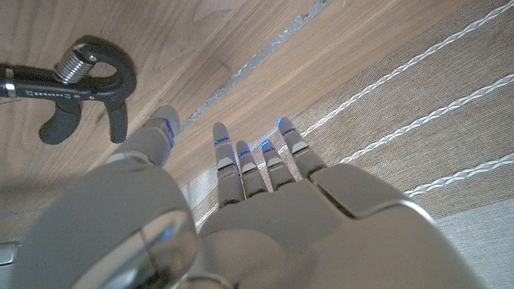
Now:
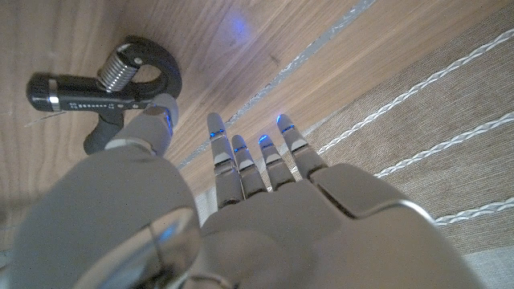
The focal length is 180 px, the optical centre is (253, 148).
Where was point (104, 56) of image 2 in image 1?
[61, 52]
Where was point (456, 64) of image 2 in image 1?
[383, 80]
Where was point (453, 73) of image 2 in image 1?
[380, 87]
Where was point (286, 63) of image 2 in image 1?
[236, 69]
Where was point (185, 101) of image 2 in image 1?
[143, 96]
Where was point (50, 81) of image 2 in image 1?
[6, 70]
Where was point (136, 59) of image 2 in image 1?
[91, 57]
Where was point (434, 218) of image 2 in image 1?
hidden
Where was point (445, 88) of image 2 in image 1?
[375, 99]
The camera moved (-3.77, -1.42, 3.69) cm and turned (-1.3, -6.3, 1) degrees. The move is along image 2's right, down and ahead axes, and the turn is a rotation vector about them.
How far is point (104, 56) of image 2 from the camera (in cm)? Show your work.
Match in image 1: (61, 52)
Lens distortion: small, but non-square pixels can throw off triangulation
Estimated depth ≈ 13.5 cm
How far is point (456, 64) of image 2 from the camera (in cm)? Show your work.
Match in image 1: (383, 80)
Lens distortion: small, but non-square pixels can throw off triangulation
Estimated depth ≈ 31.8 cm
